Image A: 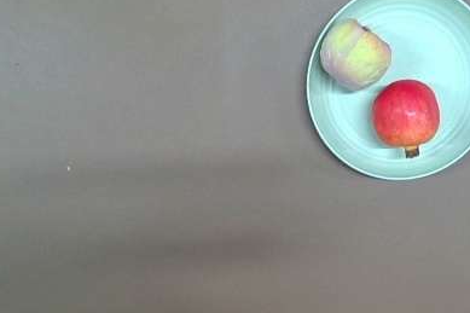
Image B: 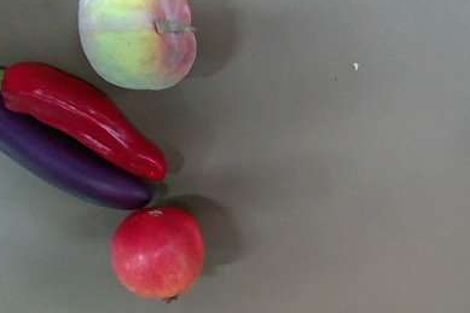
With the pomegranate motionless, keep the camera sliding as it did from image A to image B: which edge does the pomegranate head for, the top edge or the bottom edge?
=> The bottom edge
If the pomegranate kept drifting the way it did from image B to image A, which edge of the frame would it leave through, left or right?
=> Right
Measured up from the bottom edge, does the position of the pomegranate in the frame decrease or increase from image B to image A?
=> Increase
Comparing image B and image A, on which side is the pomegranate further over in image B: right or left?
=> Left
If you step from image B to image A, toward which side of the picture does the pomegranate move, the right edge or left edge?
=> Right edge
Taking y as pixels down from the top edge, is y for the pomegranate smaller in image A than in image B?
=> Yes
